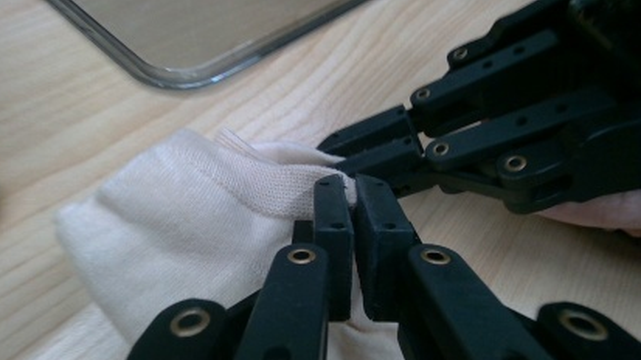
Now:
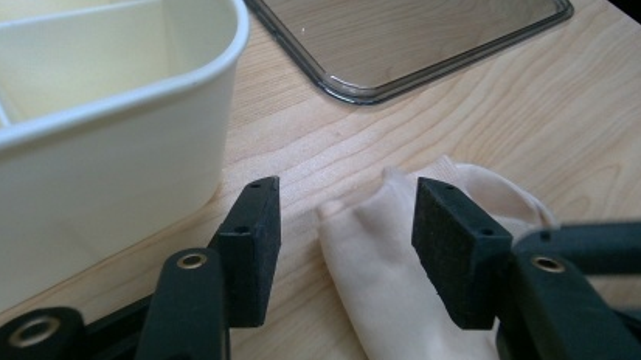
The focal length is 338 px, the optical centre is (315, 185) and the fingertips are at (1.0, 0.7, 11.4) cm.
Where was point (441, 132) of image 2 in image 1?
[296, 100]
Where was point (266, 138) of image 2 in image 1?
[72, 150]
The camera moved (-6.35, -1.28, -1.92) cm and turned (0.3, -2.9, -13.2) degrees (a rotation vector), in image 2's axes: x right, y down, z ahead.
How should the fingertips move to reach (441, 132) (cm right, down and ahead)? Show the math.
Same point in image 1: (296, 100)
Lens distortion: small
Without the rotation = (296, 100) rotated by (-0.3, 2.9, 13.2) degrees = (333, 102)
Disparity in x = 333 - 441 = -108 px
Pixels from centre = 333 - 315 = 18 px
Depth = (focal length * move right - pixels from centre * move ahead) / disparity = (338 * (-6.35) - 18 * (-1.92)) / (-108) = (-2146.3 - (-34.56)) / (-108) = -2111.74 / (-108) = 19.6 cm
Right of the camera = (x - centre x) * depth / focal length = (441 - 315) * 19.6 / 338 = 7.3 cm
Down from the camera = (y - centre y) * depth / focal length = (132 - 185) * 19.6 / 338 = -3.1 cm
Offset = (right, down, depth) - fingertips = (7.3, -3.1, 19.6) - (1.0, 0.7, 11.4) = (6.3, -3.8, 8.2) cm
Between the fingers? no
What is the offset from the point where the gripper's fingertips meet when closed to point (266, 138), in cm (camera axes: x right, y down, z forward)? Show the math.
Same point in image 1: (72, 150)
Lens distortion: small
Without the rotation = (72, 150) rotated by (-0.3, 2.9, 13.2) degrees = (111, 102)
Disparity in x = 111 - 266 = -155 px
Pixels from centre = 111 - 315 = -204 px
Depth = (focal length * move right - pixels from centre * move ahead) / disparity = (338 * (-6.35) - (-204) * (-1.92)) / (-155) = (-2146.3 - 391.68) / (-155) = -2537.98 / (-155) = 16.4 cm
Right of the camera = (x - centre x) * depth / focal length = (266 - 315) * 16.4 / 338 = -2.4 cm
Down from the camera = (y - centre y) * depth / focal length = (138 - 185) * 16.4 / 338 = -2.3 cm
Offset = (right, down, depth) - fingertips = (-2.4, -2.3, 16.4) - (1.0, 0.7, 11.4) = (-3.4, -3.0, 5.0) cm
Between the fingers? no
